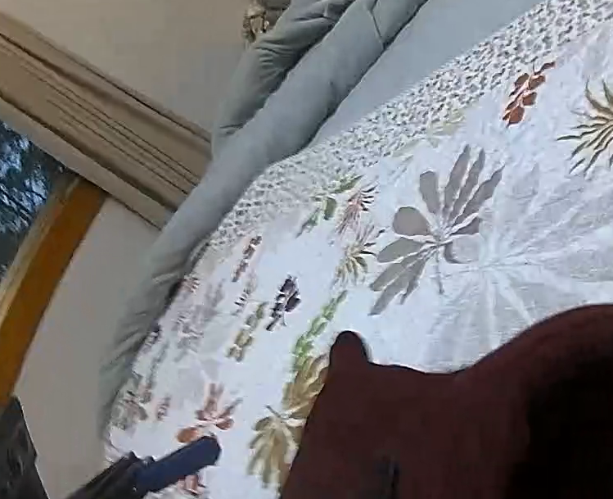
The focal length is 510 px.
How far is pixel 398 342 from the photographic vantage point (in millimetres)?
368

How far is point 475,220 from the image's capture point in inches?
14.59

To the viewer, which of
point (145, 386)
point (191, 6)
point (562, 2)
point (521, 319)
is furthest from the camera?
point (191, 6)

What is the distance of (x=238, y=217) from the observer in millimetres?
1032

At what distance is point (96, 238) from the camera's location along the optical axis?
1727 mm

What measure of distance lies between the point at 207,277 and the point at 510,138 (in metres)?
0.765

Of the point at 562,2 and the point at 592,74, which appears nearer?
the point at 592,74

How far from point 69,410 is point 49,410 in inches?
3.08

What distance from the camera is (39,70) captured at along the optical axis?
162.8cm

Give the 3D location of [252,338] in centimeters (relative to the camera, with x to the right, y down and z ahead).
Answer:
(-7.3, 11.5, 65.4)

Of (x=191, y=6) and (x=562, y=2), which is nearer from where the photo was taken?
(x=562, y=2)

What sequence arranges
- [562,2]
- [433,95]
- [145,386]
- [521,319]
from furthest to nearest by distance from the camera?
[145,386], [433,95], [562,2], [521,319]

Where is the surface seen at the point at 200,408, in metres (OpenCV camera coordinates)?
(-0.154, 0.212, 0.664)

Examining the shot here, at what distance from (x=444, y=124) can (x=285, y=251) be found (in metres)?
0.313

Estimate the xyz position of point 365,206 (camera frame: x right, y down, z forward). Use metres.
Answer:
(0.071, -0.053, 0.612)

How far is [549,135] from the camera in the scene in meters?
0.344

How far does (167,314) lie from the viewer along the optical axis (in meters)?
1.139

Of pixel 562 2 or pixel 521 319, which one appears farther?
pixel 562 2

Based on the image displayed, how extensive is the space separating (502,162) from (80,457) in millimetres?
1703

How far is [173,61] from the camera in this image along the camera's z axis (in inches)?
80.07

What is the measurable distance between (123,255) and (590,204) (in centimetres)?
171.7

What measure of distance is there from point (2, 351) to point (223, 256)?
106.6 centimetres

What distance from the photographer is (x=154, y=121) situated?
5.946 ft
